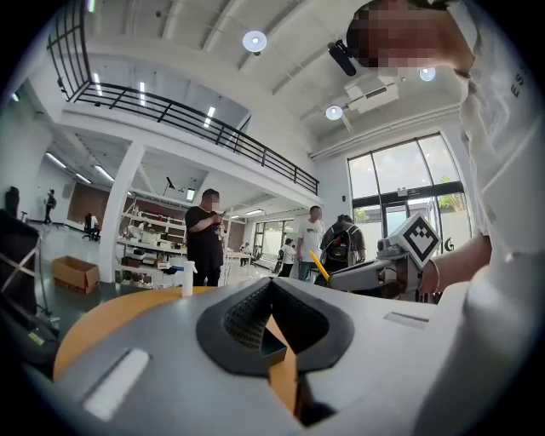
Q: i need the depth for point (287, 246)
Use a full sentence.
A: From the lens, point (287, 246) is about 3.93 m away.
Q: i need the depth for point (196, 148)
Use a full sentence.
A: From the lens, point (196, 148) is about 2.01 m away.
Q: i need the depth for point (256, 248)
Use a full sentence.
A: From the lens, point (256, 248) is about 6.35 m away.
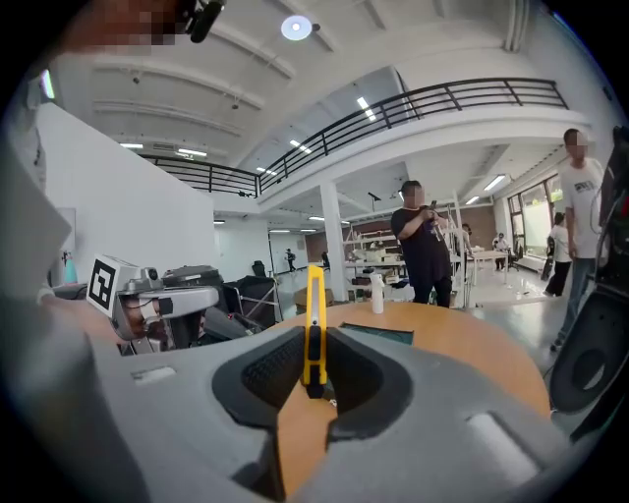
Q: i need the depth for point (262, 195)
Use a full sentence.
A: From the lens, point (262, 195) is about 3.68 m away.
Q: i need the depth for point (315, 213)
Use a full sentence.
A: From the lens, point (315, 213) is about 5.12 m away.
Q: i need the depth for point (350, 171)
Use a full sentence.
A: From the lens, point (350, 171) is about 2.30 m away.
